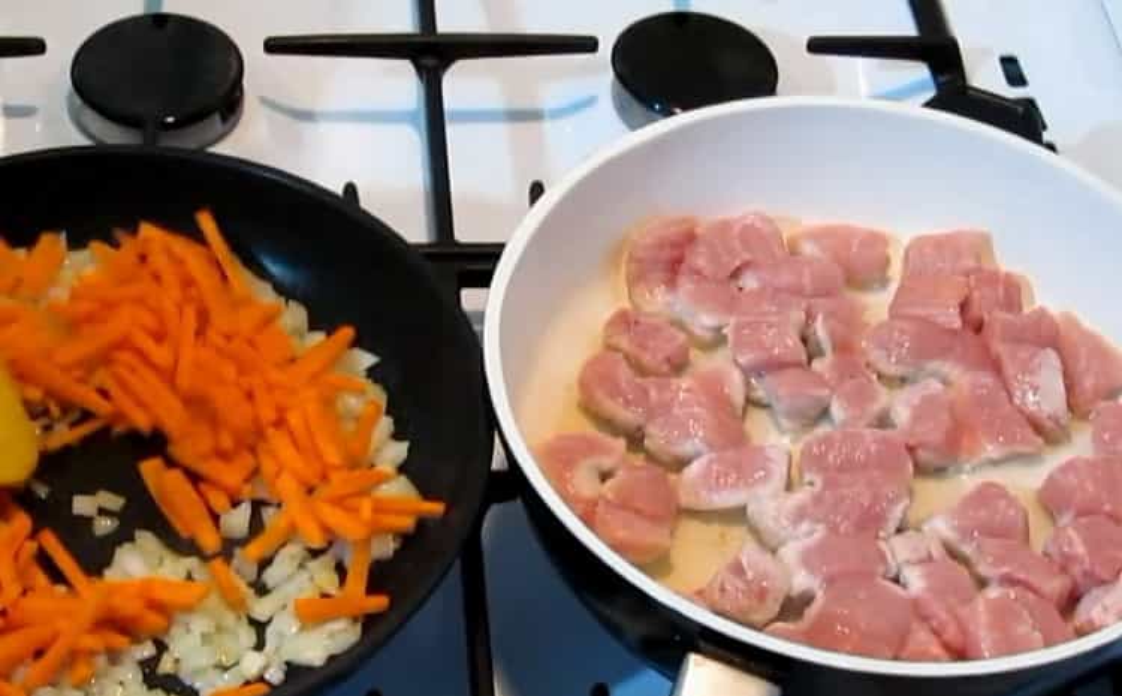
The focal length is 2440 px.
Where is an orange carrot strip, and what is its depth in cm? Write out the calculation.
Pixel: (62, 385)
Endpoints: (14, 362), (111, 412)
Apparent span = sqrt((111 - 14)**2 + (412 - 362)**2) = 109 px
Actual span ~ 4.1 cm
Depth = focal length * actual span / apparent span = 2440 * 4.1 / 109 = 91.8 cm
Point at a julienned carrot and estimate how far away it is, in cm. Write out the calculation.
Pixel: (338, 606)
Endpoints: (296, 611), (388, 602)
Apparent span = sqrt((388 - 296)**2 + (611 - 602)**2) = 92 px
Actual span ~ 3.2 cm
Depth = focal length * actual span / apparent span = 2440 * 3.2 / 92 = 84.9 cm
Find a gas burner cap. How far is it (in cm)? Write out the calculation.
Pixel: (157, 81)
Endpoints: (72, 83), (241, 80)
Apparent span = sqrt((241 - 72)**2 + (83 - 80)**2) = 169 px
Actual span ~ 7.2 cm
Depth = focal length * actual span / apparent span = 2440 * 7.2 / 169 = 104.0 cm
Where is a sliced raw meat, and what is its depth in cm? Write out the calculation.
Pixel: (829, 511)
Endpoints: (748, 520), (908, 502)
Apparent span = sqrt((908 - 748)**2 + (520 - 502)**2) = 161 px
Actual span ~ 6.1 cm
Depth = focal length * actual span / apparent span = 2440 * 6.1 / 161 = 92.4 cm
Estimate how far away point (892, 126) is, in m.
1.027
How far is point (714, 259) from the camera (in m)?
1.005
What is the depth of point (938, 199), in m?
1.041
